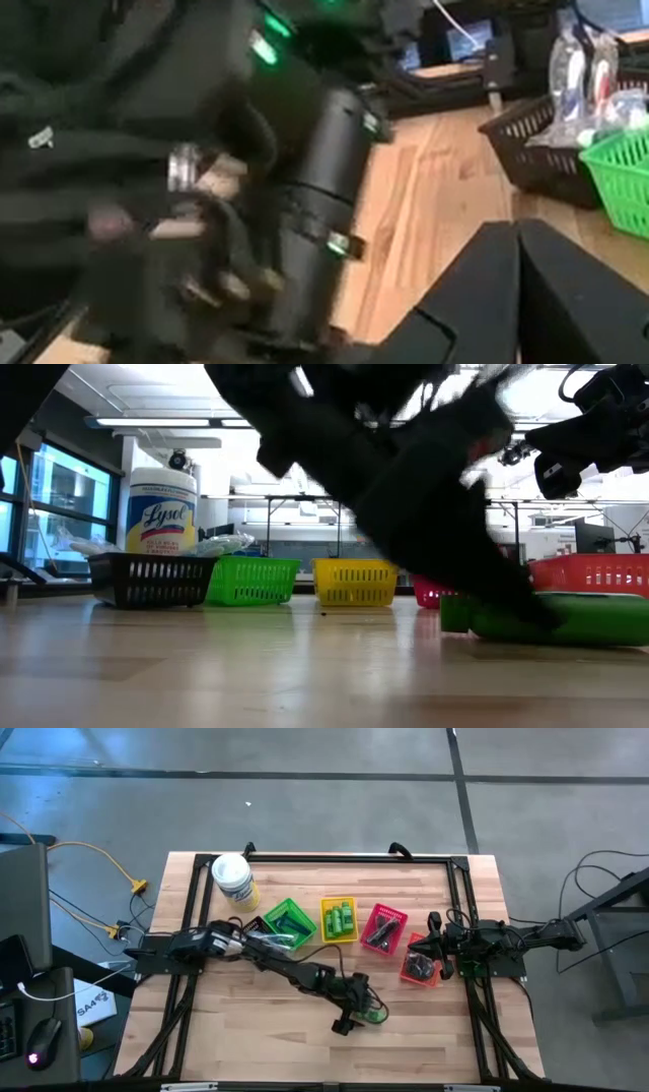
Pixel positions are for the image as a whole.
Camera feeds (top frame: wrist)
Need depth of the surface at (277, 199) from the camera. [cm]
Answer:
29.0 centimetres
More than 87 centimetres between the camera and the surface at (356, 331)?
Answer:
nope
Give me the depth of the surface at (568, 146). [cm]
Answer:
46.9 centimetres
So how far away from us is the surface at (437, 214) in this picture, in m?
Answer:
0.558 metres
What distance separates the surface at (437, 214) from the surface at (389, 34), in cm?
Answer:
25.6 centimetres
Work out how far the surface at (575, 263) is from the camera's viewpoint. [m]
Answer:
0.084 metres
